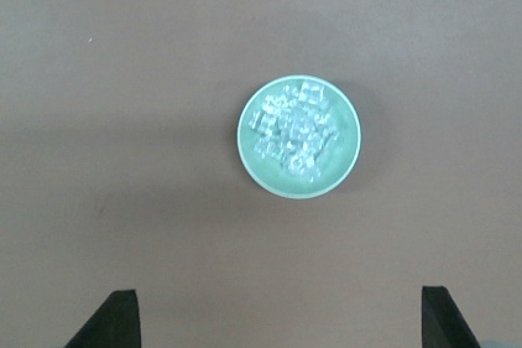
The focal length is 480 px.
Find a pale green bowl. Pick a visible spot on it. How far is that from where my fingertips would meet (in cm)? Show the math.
Where the fingertips would meet: at (280, 296), depth ≈ 16.4 cm
Pale green bowl: at (335, 164), depth ≈ 54.9 cm
Forward = object depth - fingertip depth = 54.9 - 16.4 = 38.5 cm
Right of the fingertips ≈ 3.8 cm
Down from the fingertips ≈ -1.2 cm
Distance = √(forward² + right² + down²) = √(38.5² + 3.8² + (-1.2)²) = 38.7 cm
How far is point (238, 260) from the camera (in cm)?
59.5
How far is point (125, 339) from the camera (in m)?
0.139
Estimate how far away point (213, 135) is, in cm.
57.7
